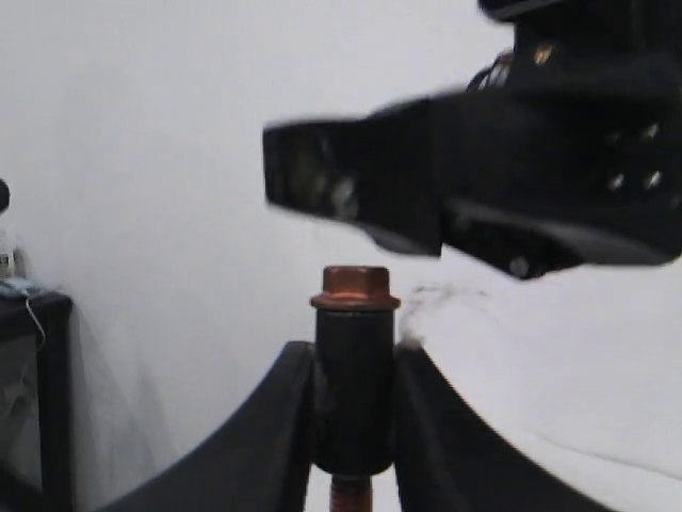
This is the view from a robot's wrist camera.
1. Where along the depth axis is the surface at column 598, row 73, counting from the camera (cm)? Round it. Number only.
11
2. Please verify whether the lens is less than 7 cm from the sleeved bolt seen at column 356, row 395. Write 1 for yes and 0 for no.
0
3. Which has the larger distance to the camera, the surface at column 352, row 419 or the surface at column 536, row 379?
surface at column 536, row 379
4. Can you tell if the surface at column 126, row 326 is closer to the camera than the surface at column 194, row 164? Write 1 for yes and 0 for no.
0
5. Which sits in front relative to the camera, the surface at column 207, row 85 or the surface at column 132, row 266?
surface at column 207, row 85
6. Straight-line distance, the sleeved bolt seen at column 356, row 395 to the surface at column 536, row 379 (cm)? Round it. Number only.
67
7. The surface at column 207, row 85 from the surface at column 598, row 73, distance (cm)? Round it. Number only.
78
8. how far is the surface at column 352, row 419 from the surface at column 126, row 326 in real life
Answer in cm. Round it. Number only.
113
